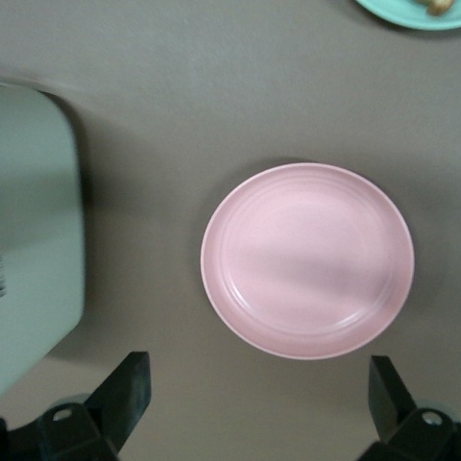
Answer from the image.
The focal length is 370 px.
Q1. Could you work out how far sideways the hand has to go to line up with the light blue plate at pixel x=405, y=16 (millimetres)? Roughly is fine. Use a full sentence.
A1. The arm's lateral step to align the jaws with the light blue plate at pixel x=405, y=16 is 106 mm right.

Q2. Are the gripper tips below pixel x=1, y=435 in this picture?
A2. No.

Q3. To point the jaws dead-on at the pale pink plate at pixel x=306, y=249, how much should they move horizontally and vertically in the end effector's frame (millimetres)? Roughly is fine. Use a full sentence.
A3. Aligning the claw with the pale pink plate at pixel x=306, y=249 in the tool frame takes 33 mm right and 30 mm up.

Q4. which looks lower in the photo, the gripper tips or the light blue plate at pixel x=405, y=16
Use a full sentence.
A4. In the photo, the gripper tips appear lower than the light blue plate at pixel x=405, y=16.

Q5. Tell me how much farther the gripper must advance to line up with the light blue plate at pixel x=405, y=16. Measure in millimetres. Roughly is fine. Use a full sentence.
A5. The along-axis distance from the fingertips to the light blue plate at pixel x=405, y=16 works out to 144 mm.

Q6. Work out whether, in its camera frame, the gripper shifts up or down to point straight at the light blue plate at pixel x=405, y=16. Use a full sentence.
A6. For the fingers to point right at the light blue plate at pixel x=405, y=16, the wrist-cam view says move up.

